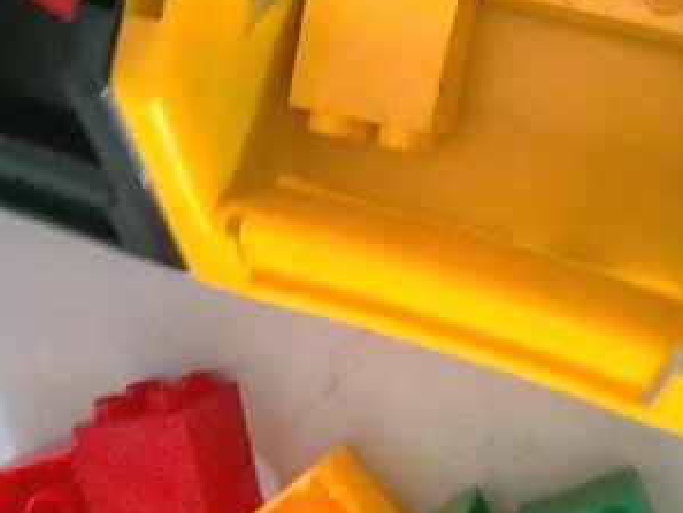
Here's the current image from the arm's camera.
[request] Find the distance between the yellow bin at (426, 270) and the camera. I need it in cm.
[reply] about 17.9 cm
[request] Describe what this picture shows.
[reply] A yellow plastic container with a yellow block inside sits on a pale surface, with red, orange and green toy pieces near the bottom edge and a dark object at the left.
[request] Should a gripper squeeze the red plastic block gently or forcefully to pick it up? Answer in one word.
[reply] Gently
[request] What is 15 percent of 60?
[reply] 15 percent of 60 is 9.
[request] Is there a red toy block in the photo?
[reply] Yes, there is a red toy block near the bottom left.
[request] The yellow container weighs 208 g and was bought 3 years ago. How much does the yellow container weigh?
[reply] The yellow container weighs 208 g.
